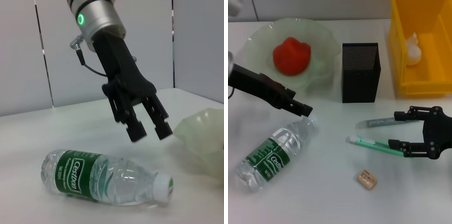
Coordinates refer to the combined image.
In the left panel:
1. Not the length, the width: how wide is the bottle at (101, 177)?
A) 3.8 cm
B) 9.7 cm
C) 6.1 cm
C) 6.1 cm
2. Give me a length estimate for the bottle at (101, 177).
A) 18.1 cm
B) 11.1 cm
A) 18.1 cm
3. Tell me how far into the scene the bottle at (101, 177) sits, measured from the camera.
A) 96.5 cm
B) 58.4 cm
C) 35.4 cm
D) 159.4 cm
C) 35.4 cm
